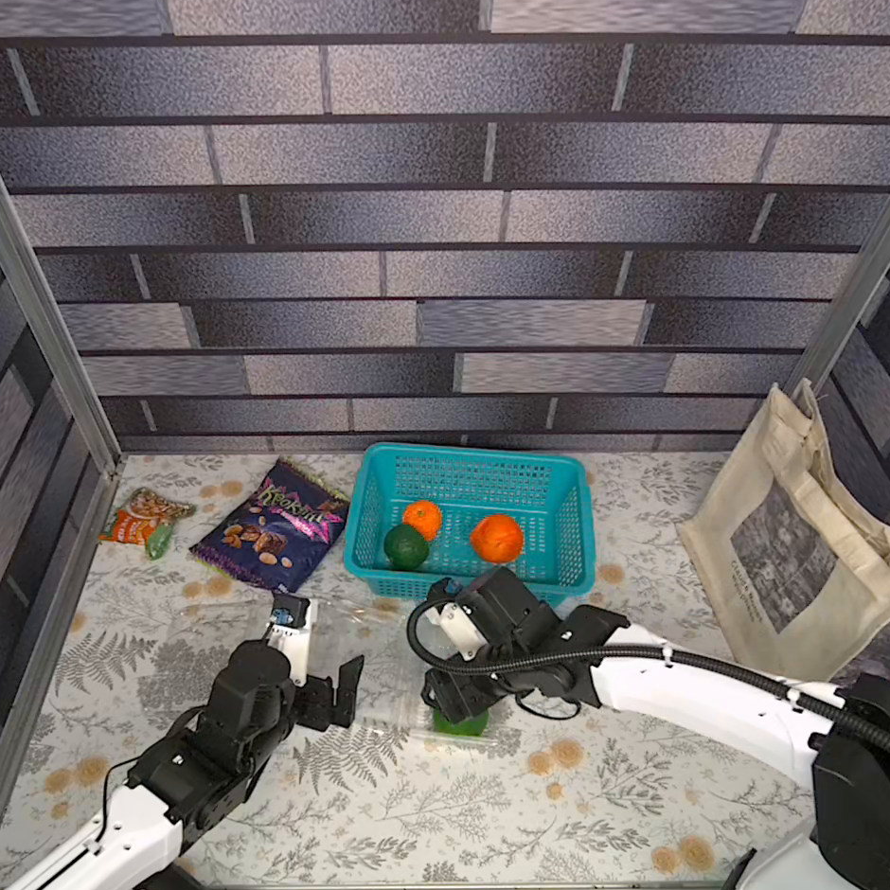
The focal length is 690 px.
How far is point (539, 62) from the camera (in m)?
0.809
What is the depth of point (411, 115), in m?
0.849
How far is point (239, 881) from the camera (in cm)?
80.4
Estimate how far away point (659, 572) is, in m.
1.079
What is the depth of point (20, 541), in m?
0.999
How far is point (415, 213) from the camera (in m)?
0.946
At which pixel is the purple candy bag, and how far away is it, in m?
(277, 534), 1.055 m
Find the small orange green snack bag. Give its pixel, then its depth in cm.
(148, 519), 109.1 cm
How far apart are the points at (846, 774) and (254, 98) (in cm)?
90.4
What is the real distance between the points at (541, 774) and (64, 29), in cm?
104.2
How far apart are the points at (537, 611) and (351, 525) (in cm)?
41.2
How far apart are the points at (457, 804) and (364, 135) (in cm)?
85.0
